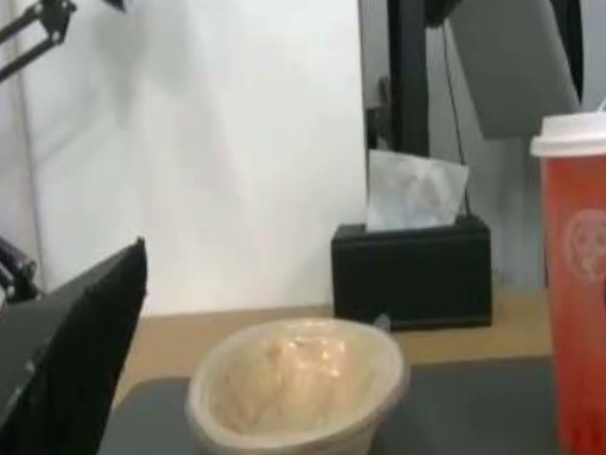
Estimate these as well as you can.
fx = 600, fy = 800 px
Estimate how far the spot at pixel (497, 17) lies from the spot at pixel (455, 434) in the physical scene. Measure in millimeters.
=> 1581 mm
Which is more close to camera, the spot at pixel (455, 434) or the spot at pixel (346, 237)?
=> the spot at pixel (455, 434)
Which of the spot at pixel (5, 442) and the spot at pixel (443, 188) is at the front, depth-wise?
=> the spot at pixel (5, 442)
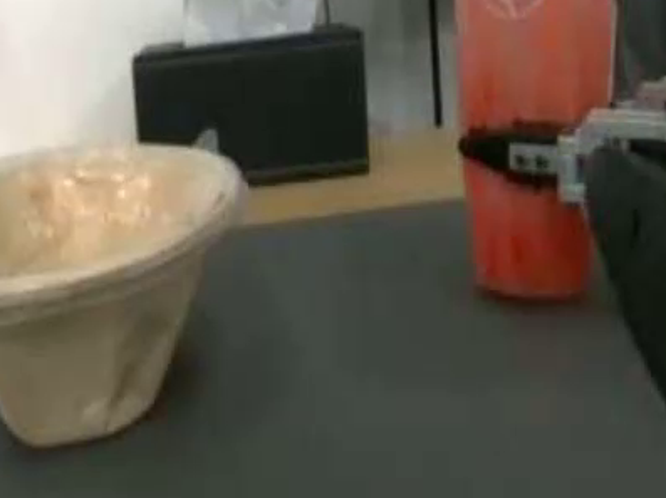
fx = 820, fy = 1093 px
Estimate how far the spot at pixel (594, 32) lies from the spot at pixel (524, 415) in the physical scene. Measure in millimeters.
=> 141 mm
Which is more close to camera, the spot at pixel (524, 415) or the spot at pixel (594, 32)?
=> the spot at pixel (524, 415)
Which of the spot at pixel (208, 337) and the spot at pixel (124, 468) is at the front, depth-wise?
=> the spot at pixel (124, 468)
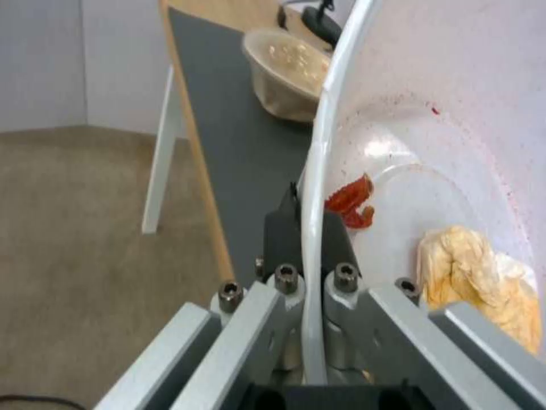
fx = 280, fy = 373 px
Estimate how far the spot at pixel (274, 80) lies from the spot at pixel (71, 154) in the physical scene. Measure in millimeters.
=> 1155 mm
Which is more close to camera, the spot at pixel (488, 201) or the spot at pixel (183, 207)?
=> the spot at pixel (488, 201)
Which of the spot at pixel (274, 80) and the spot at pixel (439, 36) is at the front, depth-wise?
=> the spot at pixel (439, 36)
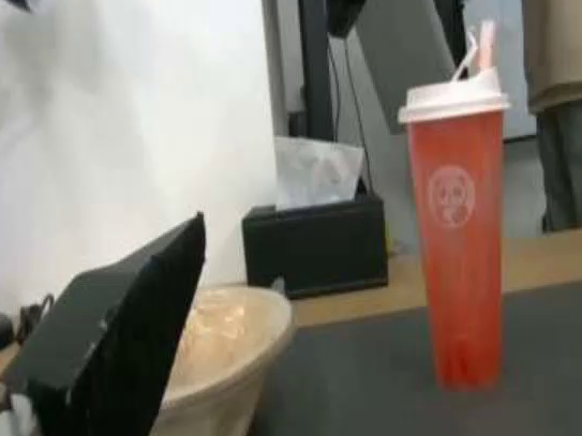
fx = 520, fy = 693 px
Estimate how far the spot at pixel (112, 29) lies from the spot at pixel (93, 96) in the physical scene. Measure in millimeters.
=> 86 mm
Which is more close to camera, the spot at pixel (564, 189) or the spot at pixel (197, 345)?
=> the spot at pixel (197, 345)
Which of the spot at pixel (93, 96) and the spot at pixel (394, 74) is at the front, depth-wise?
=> the spot at pixel (93, 96)
